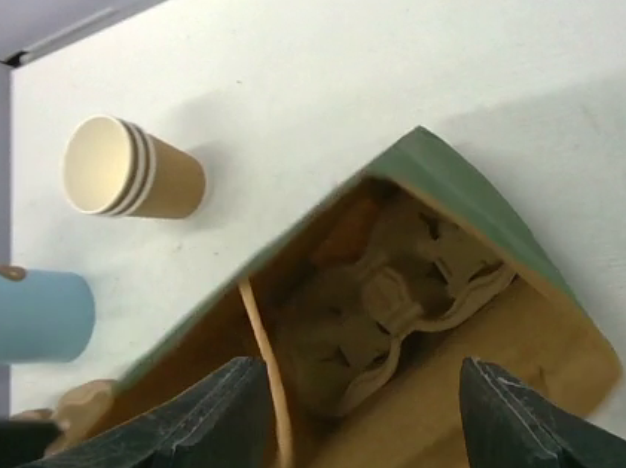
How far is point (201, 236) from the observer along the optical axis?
0.606m

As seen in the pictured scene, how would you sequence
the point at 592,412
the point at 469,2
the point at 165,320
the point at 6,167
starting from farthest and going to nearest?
the point at 6,167
the point at 165,320
the point at 469,2
the point at 592,412

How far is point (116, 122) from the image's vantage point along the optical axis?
520 millimetres

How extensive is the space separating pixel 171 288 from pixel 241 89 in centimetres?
21.5

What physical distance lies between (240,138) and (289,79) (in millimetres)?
76

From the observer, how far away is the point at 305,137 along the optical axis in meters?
0.554

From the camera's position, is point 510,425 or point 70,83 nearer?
point 510,425

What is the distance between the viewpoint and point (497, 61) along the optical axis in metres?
0.465

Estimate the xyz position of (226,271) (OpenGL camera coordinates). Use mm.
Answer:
(-83, -37, -582)

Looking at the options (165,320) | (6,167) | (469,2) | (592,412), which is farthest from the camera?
(6,167)

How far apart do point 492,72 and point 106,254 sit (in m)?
0.457

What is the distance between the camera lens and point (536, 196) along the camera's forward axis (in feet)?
1.420

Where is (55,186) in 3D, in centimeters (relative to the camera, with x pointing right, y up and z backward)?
(-31.1, 5.7, -74.2)

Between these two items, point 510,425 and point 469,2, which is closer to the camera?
point 510,425

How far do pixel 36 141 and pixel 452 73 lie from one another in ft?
1.796

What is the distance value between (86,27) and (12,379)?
0.443 metres

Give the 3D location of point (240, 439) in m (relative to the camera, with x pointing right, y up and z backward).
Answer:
(-0.015, -0.042, -0.119)

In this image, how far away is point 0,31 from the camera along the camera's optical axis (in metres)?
0.785

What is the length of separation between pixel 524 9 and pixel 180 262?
1.310 feet

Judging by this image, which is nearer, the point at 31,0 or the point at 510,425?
the point at 510,425

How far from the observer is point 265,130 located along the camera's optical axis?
58.2 cm

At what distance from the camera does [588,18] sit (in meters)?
0.432

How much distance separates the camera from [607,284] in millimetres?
396
